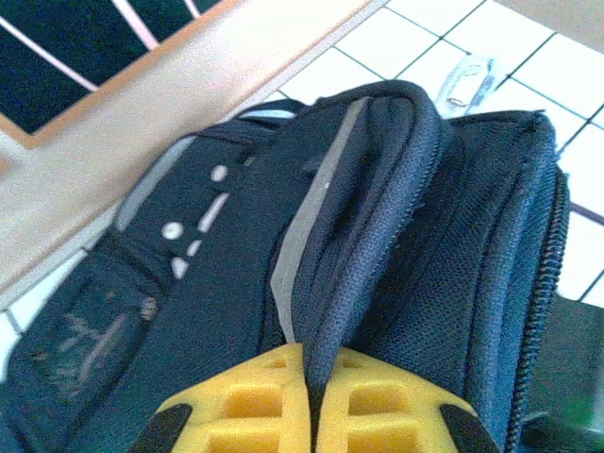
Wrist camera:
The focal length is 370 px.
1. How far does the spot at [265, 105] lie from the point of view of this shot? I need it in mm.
462
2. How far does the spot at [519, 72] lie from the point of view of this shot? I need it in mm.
445
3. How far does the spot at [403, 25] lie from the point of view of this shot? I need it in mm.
496
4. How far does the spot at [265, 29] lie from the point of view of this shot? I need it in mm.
449
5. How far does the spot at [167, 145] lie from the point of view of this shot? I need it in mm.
456
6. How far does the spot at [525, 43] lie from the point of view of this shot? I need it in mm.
460
